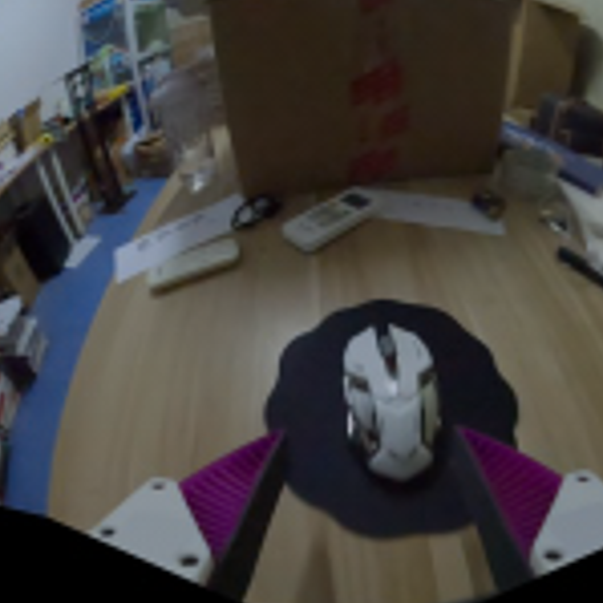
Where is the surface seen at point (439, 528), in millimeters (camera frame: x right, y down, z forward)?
(86, 155, 189)

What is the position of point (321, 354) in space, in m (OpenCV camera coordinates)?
(0.017, 0.046, 0.307)

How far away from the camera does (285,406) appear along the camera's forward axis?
0.277m

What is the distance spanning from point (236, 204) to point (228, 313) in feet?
0.718

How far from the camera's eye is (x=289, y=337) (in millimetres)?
328

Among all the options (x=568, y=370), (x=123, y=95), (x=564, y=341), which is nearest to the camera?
(x=568, y=370)

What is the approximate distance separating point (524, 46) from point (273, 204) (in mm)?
1986

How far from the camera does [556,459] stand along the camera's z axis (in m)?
0.199

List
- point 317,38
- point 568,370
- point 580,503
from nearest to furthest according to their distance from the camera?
point 580,503 → point 568,370 → point 317,38

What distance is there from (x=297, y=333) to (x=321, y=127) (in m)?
0.281

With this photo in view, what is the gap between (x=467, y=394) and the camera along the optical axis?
0.256 meters

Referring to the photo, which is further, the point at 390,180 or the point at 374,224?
the point at 390,180

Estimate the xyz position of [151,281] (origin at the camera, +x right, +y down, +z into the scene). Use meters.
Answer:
(-0.182, -0.024, 0.400)

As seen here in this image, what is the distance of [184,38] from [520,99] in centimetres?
280.2

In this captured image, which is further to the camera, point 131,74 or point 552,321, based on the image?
point 131,74

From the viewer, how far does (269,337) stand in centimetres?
33.2

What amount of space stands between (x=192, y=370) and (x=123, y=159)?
2.891 meters

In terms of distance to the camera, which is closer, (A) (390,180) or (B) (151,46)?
(A) (390,180)

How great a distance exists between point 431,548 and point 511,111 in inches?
88.19

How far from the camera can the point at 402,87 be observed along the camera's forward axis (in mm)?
394

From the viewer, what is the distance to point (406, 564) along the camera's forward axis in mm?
177

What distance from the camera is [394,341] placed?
0.259 metres

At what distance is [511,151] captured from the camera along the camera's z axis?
18.19 inches
